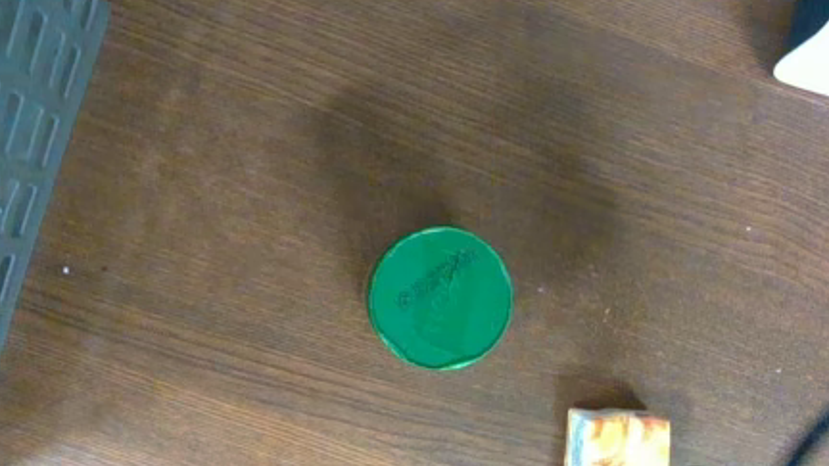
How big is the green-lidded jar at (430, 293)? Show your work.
Physical span ≈ 6.5 cm
Edges: (377, 266), (504, 330)
Apparent span = √((504 − 377)² + (330 − 266)²) = 142 px
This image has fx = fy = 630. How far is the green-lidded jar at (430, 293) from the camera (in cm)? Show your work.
Depth = focal length × physical span / apparent span = 630 × 6.5 / 142 = 28.8 cm
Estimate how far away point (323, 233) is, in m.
0.365
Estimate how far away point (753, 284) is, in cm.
37.5
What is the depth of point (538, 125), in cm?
36.9
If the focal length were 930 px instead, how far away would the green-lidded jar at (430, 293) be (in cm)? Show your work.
Depth = focal length × physical span / apparent span = 930 × 6.5 / 142 = 42.6 cm
